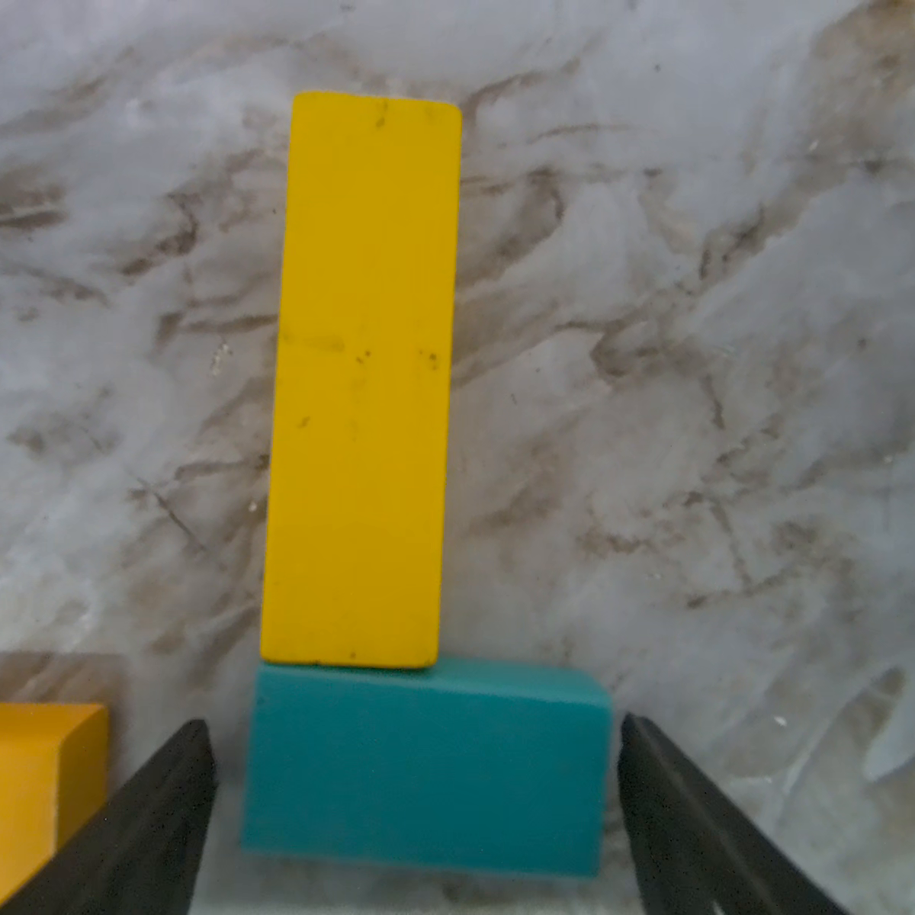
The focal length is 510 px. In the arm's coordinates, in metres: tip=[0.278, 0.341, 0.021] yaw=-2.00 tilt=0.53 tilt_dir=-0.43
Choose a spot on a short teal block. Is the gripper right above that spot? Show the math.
Short teal block: pixel (426, 770)
Going straight down, the gripper lands at: (422, 748)
Error right in the picture ≈ 0.001 m
Error up in the picture ≈ 0.000 m
Picture right, in the arm's axes = (cos(yaw), sin(yaw)) = (cos(-2.00), sin(-2.00)) = (-0.416, -0.909)
Picture up, in the arm's axes = (-sin(yaw), cos(yaw)) = (0.909, -0.416)
Move = error right · picture right + error up · picture up = 0.001 · (-0.416, -0.909) + 0.000 · (0.909, -0.416) = (0.000, -0.001) m
Target = tip + move = (0.278, 0.341) + (0.000, -0.001) = (0.278, 0.340) m
Length of the move = √(0.000² + (-0.001)²) = 0.001 m
Lined up (within 0.02 m)? 0.001 < 0.02, so yes
